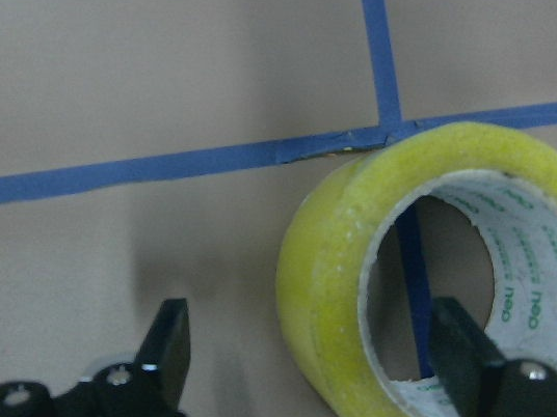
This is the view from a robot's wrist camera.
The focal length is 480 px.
Checking: how far is the spot at [32, 191] from my camera right now?
A) 36.3cm
B) 52.3cm
C) 25.2cm
D) 17.5cm
D)
Checking: how far is the spot at [241, 136] from my camera right now?
A) 42.5cm
B) 19.3cm
B)
is the camera less than 10cm away from the spot at [34, 90]
A) Yes
B) No
B)
how far is the spot at [241, 136] from the spot at [246, 120] in real life
In cm, please.
0.7cm.
From the camera, how far is the spot at [111, 175]?
A) 18.0cm
B) 35.3cm
C) 69.0cm
A)
